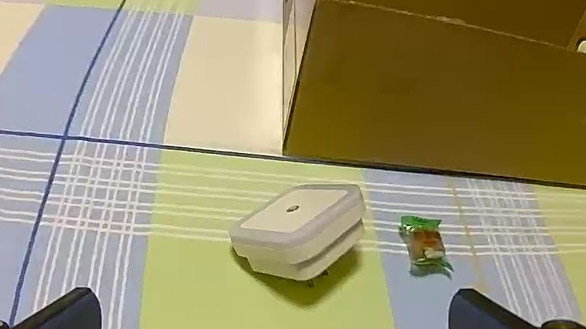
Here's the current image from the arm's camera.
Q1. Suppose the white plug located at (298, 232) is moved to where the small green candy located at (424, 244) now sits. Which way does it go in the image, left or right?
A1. Right.

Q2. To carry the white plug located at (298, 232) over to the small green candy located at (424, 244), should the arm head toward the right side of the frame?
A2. Yes.

